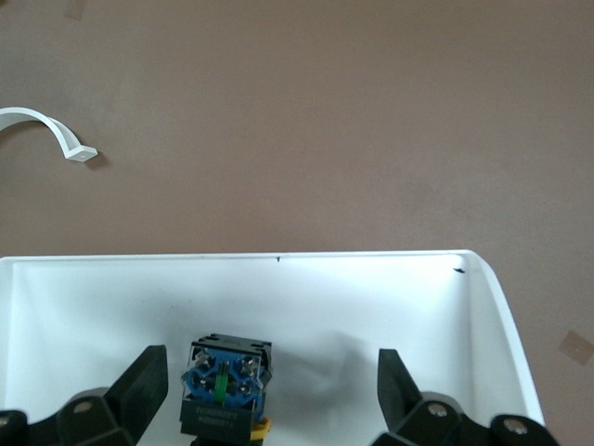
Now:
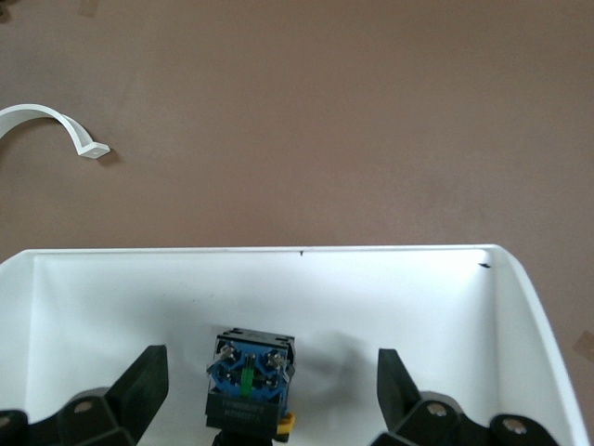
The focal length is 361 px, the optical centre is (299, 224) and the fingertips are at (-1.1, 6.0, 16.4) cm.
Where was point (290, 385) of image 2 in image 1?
[266, 390]
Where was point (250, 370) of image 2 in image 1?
[224, 377]
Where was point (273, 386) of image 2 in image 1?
[247, 392]
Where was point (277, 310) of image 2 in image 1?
[257, 315]
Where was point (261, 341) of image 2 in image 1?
[235, 348]
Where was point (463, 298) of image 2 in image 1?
[439, 302]
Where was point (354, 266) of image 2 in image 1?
[329, 271]
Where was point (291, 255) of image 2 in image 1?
[268, 261]
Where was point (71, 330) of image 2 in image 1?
[50, 336]
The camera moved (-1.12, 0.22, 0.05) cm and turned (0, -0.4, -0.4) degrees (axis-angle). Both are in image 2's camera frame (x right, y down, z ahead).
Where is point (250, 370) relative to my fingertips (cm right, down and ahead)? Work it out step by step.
Match in image 1: (224, 377)
Lens distortion: small
Corrected for the turn = (224, 377) rotated by (0, 0.4, 0.4) degrees = (226, 376)
Disparity in x = 226 − 250 = -24 px
Pixels from centre = 226 − 299 = -73 px
Depth = (focal length × move right − pixels from centre × move ahead) ÷ disparity = (361 × (-1.12) − (-73) × 0.05) ÷ (-24) = (-404.32 − (-3.65)) ÷ (-24) = -400.67 ÷ (-24) = 16.7 cm
Right of the camera = (x − centre x) × depth ÷ focal length = (250 − 299) × 16.7 ÷ 361 = -2.3 cm
Down from the camera = (y − centre y) × depth ÷ focal length = (370 − 224) × 16.7 ÷ 361 = 6.8 cm
Offset = (right, down, depth) − fingertips = (-2.3, 6.8, 16.7) − (-1.1, 6.0, 16.4) = (-1.2, 0.8, 0.3) cm
Would closing now pinch that exact spot? yes
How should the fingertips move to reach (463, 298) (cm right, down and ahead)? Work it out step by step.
Match in image 1: (439, 302)
Lens distortion: small
Corrected for the turn = (439, 302) rotated by (0, 0.4, 0.4) degrees = (441, 303)
Disparity in x = 441 − 463 = -22 px
Pixels from centre = 441 − 299 = 142 px
Depth = (focal length × move right − pixels from centre × move ahead) ÷ disparity = (361 × (-1.12) − 142 × 0.05) ÷ (-22) = (-404.32 − 7.1) ÷ (-22) = -411.42 ÷ (-22) = 18.7 cm
Right of the camera = (x − centre x) × depth ÷ focal length = (463 − 299) × 18.7 ÷ 361 = 8.5 cm
Down from the camera = (y − centre y) × depth ÷ focal length = (298 − 224) × 18.7 ÷ 361 = 3.8 cm
Offset = (right, down, depth) − fingertips = (8.5, 3.8, 18.7) − (-1.1, 6.0, 16.4) = (9.6, -2.2, 2.3) cm
Would closing now pinch that exact spot? no
